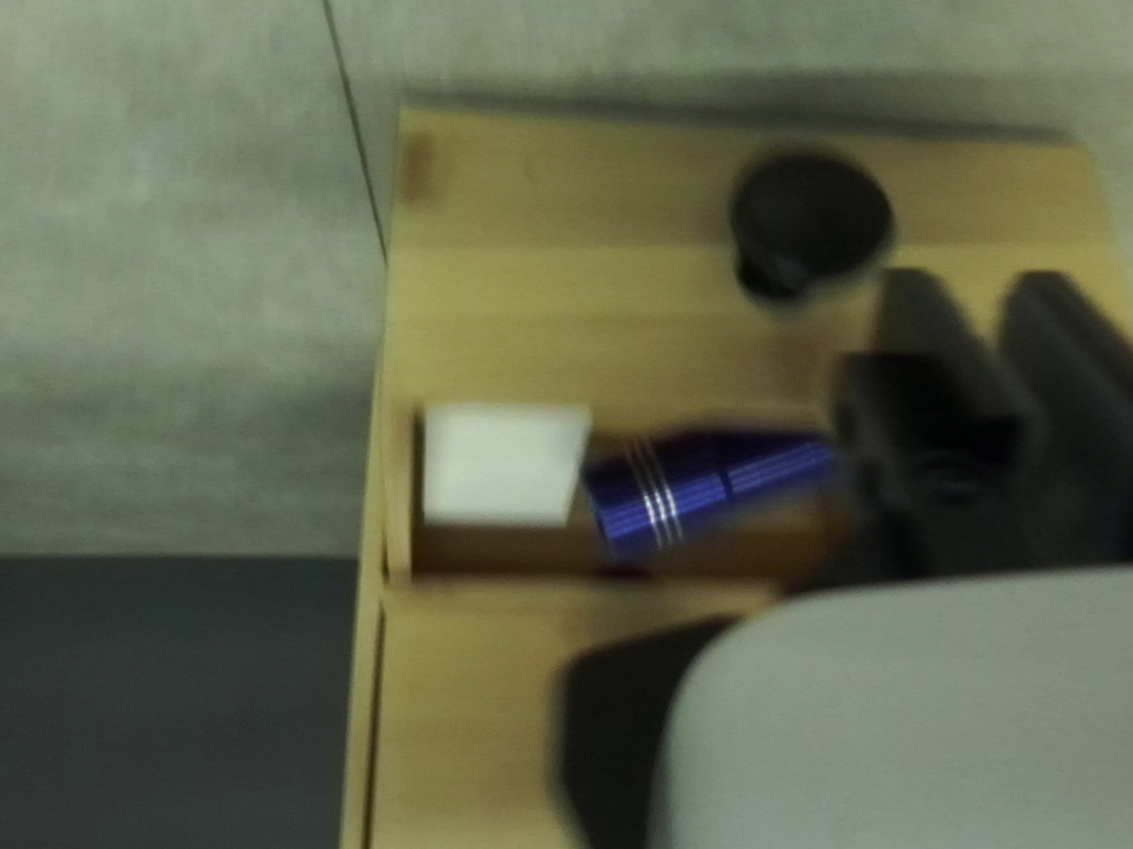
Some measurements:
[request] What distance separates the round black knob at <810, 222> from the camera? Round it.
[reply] 0.22m
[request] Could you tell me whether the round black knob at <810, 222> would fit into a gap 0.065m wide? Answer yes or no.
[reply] yes
